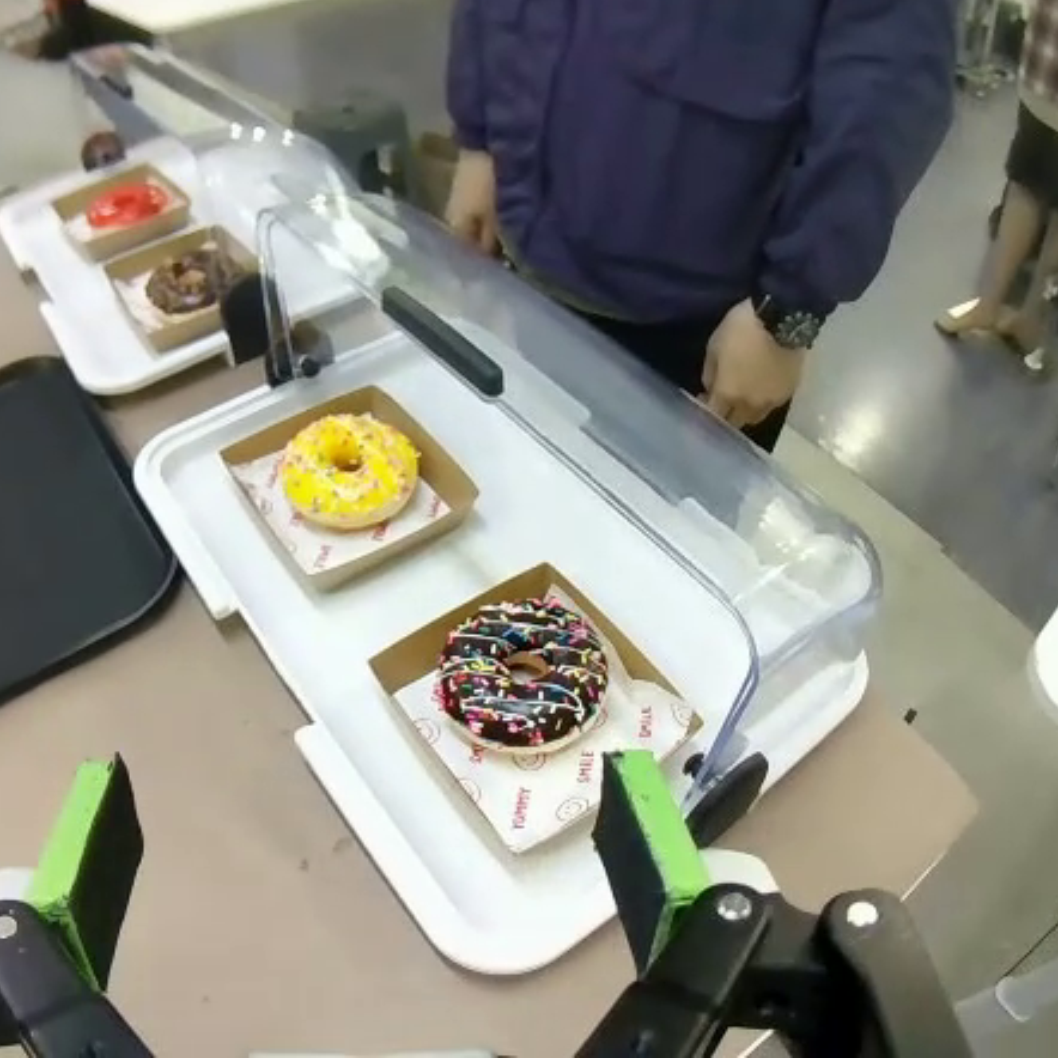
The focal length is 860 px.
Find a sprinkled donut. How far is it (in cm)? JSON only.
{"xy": [520, 669], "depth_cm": 45.9}
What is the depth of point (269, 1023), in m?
0.368
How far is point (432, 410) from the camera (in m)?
0.669
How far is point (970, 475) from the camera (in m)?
1.726
